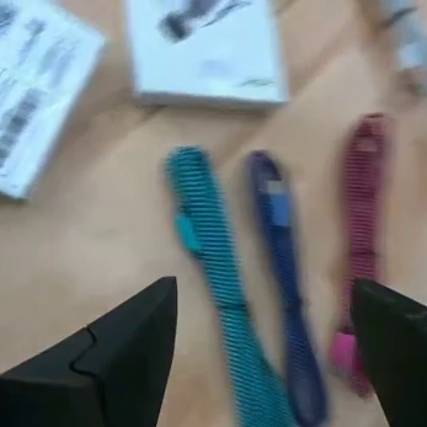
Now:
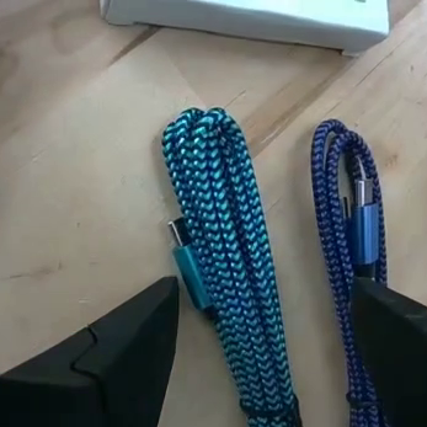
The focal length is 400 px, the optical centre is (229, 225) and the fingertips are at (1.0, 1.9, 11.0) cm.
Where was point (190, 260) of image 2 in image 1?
[186, 224]
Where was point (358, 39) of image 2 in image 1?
[273, 106]
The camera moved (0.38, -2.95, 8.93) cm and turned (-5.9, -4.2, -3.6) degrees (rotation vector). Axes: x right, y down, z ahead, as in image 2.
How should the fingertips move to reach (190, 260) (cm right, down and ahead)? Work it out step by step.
Same point in image 1: (186, 224)
Lens distortion: small
With the camera's turn undone = (186, 224) rotated by (5.9, 4.2, 3.6) degrees = (217, 181)
Disparity in y = 181 - 260 = -79 px
Pixels from centre = 181 - 225 = -44 px
Depth = (focal length * move down - pixels from centre * move ahead) / disparity = (400 * (-2.95) - (-44) * 8.93) / (-79) = (-1180 - (-392.92)) / (-79) = -787.08 / (-79) = 10.0 cm
Right of the camera = (x - centre x) * depth / focal length = (190 - 229) * 10.0 / 400 = -1.0 cm
Down from the camera = (y - centre y) * depth / focal length = (260 - 225) * 10.0 / 400 = 0.9 cm
From the fingertips = (right, down, depth) - fingertips = (-1.0, 0.9, 10.0) - (1.0, 1.9, 11.0) = (-2.0, -1.0, -1.0) cm
Between the fingers? maybe
